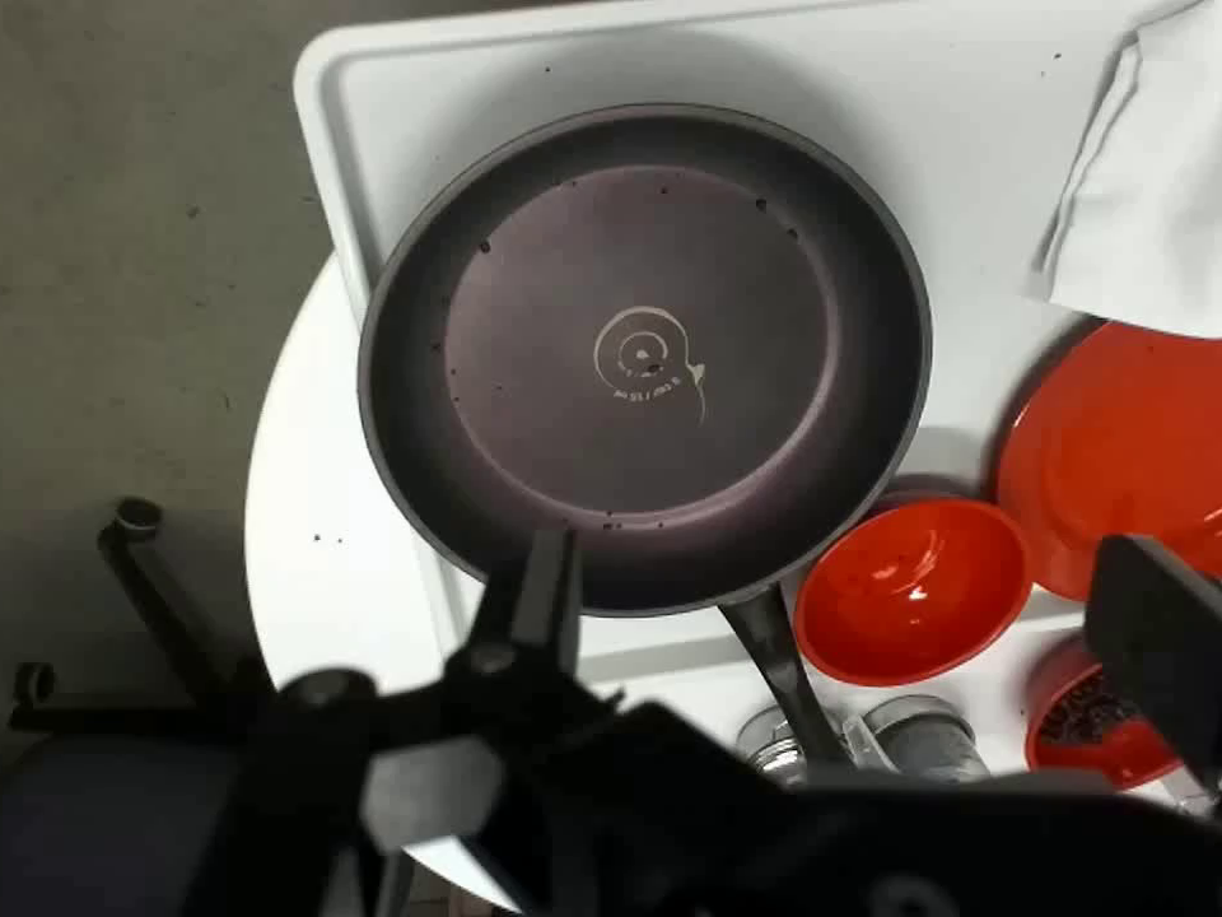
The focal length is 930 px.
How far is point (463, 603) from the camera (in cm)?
65.0
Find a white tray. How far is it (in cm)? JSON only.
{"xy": [992, 116], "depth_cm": 51.4}
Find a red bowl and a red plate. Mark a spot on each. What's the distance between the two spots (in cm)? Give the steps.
Red bowl: at (914, 591), depth ≈ 66.2 cm
Red plate: at (1188, 440), depth ≈ 64.2 cm
Gap in the image plane ≈ 21.2 cm
Depth gap = 66.2 - 64.2 = 2.0 cm
Total distance = sqrt(gap in the image plane^2 + depth gap^2) = sqrt(21.2^2 + 2.0^2) = 21.3 cm
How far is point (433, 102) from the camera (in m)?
0.480
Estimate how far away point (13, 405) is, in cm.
131.3
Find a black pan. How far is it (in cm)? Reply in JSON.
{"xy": [642, 369], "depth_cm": 56.4}
